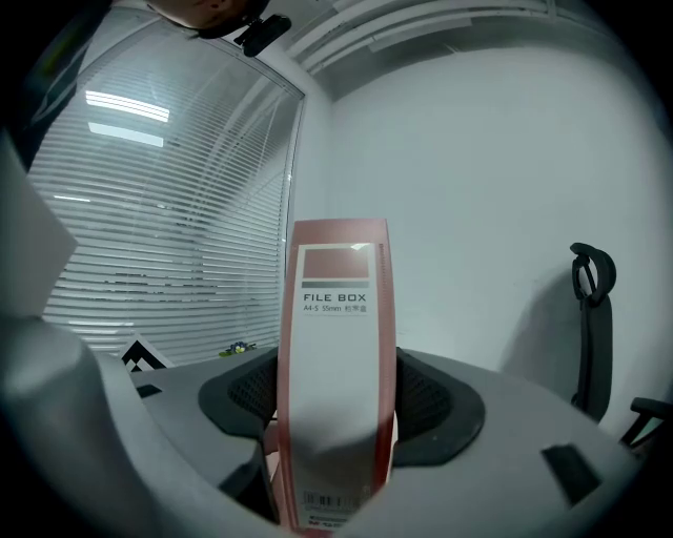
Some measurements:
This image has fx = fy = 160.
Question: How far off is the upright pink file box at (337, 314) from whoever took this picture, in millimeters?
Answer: The upright pink file box at (337, 314) sits about 75 millimeters away.

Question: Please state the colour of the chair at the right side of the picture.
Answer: The chair is black.

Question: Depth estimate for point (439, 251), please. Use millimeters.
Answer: I'd say 570 millimeters.

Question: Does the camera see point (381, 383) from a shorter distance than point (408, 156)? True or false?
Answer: True.

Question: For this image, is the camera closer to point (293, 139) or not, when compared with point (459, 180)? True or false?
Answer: False.

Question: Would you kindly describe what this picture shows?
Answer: The picture shows a wide-angle view of a gripper holding an upright file box in a room with a chair, a pale wall and a large window fitted with blinds.

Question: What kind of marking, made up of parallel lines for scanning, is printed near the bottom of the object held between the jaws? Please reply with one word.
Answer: Barcode

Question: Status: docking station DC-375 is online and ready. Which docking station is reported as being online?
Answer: The docking station reported as online is DC-375.

